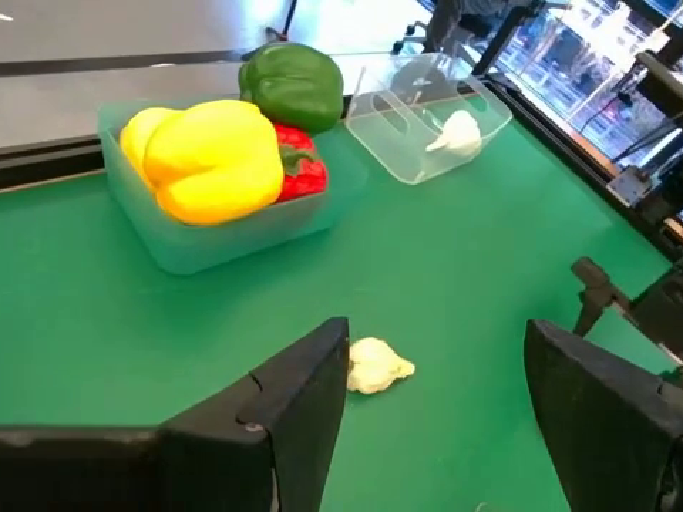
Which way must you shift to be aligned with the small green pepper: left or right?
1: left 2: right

1

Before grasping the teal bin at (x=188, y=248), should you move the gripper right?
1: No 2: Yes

1

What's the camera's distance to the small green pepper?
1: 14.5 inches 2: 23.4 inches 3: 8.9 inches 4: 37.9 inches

1

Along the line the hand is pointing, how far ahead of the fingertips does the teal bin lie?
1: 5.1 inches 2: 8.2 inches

2

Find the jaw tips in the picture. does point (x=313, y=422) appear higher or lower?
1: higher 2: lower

2

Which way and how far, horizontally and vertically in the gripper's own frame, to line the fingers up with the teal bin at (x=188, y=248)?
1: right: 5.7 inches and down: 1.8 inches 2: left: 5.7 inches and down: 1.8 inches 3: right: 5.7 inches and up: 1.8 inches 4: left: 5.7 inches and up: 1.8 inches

2

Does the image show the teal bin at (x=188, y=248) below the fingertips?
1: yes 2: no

2

